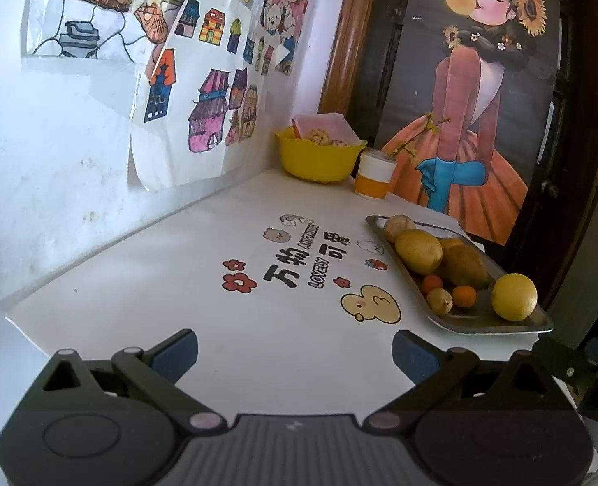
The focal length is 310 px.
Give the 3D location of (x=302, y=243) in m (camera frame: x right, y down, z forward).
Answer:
(0.004, 0.001, 0.365)

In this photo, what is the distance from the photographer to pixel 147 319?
187 millimetres

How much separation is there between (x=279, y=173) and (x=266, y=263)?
1.350 feet

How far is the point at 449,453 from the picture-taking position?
43mm

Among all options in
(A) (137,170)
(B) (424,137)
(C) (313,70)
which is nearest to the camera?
(A) (137,170)

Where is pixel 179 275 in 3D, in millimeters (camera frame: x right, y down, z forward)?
(-101, 27, 246)

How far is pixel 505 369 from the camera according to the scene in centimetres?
6.9

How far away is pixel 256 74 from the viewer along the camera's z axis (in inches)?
17.88

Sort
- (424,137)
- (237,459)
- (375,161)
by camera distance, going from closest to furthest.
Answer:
1. (237,459)
2. (375,161)
3. (424,137)

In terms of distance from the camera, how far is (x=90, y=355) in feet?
0.466

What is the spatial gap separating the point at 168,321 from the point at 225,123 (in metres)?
0.299

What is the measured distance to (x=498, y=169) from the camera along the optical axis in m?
0.856

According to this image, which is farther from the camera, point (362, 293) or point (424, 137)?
point (424, 137)

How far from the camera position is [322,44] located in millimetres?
672

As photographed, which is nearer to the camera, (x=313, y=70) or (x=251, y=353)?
(x=251, y=353)

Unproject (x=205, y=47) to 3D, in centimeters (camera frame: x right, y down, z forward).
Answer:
(-10.5, -22.5, 28.5)

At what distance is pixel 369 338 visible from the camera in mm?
228

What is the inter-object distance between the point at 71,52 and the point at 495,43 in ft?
3.689

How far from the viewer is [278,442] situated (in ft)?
0.165

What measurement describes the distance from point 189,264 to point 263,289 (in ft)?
0.238

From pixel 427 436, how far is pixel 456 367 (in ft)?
0.117

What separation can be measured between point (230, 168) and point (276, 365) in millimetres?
358

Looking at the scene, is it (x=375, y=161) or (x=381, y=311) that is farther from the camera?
(x=375, y=161)
